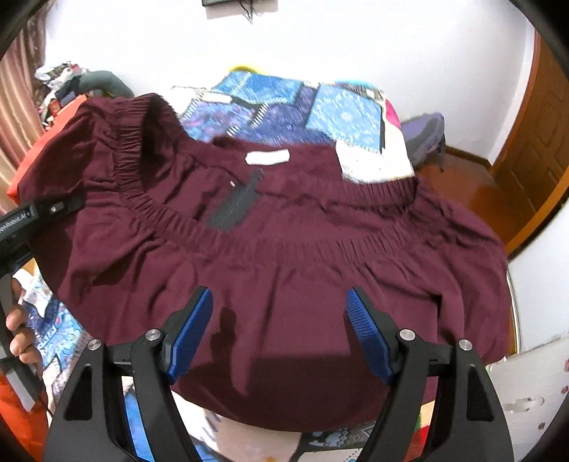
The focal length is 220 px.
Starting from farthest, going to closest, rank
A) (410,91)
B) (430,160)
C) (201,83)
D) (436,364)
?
(430,160) > (410,91) > (201,83) > (436,364)

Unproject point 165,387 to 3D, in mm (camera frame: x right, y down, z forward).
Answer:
(-34, 45, 48)

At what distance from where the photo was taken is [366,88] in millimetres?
534

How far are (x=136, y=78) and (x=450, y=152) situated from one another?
2487 millimetres

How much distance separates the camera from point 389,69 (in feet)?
3.010

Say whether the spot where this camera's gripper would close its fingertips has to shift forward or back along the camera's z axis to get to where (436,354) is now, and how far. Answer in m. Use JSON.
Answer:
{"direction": "back", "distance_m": 0.072}

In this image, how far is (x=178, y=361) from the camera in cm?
6.2

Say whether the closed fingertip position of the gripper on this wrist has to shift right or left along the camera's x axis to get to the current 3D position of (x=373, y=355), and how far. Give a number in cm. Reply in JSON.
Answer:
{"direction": "right", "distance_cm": 3.5}

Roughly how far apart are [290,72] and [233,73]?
70.7 centimetres

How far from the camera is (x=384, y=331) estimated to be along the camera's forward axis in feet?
0.232

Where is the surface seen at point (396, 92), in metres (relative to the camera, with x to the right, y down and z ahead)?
(0.773, -0.932, 1.039)

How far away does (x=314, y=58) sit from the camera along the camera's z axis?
0.958 meters

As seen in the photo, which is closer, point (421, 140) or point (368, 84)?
point (368, 84)

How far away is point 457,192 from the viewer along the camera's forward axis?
3.492ft

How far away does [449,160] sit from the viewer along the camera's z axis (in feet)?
4.103

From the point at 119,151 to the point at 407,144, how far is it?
4.489 ft

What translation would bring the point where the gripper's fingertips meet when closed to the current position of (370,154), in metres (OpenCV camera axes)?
(0.218, -0.230, 0.329)

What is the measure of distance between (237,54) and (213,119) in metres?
0.951

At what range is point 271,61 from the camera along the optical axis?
1000 millimetres

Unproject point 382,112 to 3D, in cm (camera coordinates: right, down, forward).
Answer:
(31.5, -36.9, 52.5)

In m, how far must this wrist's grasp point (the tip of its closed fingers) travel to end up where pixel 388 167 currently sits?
0.463

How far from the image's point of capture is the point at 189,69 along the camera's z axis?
1.027m

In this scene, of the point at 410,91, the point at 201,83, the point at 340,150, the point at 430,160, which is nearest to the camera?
the point at 340,150

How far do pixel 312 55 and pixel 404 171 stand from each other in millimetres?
1008

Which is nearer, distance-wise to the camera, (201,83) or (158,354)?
(158,354)

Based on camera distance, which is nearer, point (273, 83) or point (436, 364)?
point (436, 364)

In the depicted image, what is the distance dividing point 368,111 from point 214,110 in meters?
0.422
